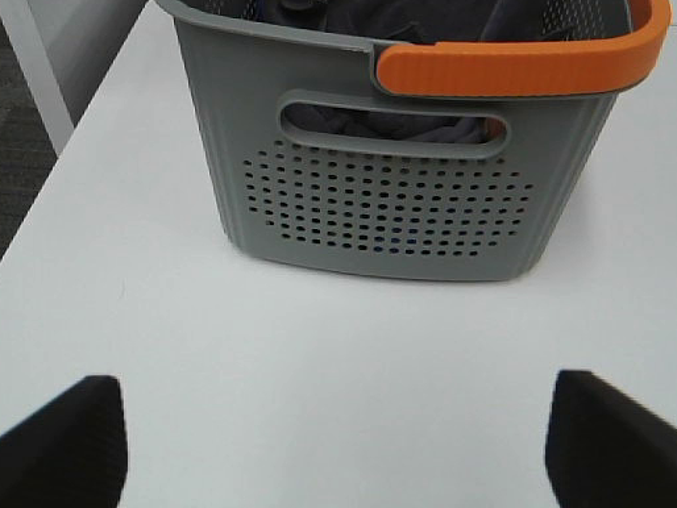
Check: the point at pixel (444, 3) nearer than 1000 millimetres to camera?
yep

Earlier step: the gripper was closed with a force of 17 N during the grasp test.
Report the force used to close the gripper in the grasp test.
The gripper was closed with a force of 17 N.

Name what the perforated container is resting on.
A white surface

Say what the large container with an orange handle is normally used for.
Holding and carrying things

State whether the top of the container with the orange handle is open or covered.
Open

depth of the grey basket at pixel (378, 212)
393 millimetres

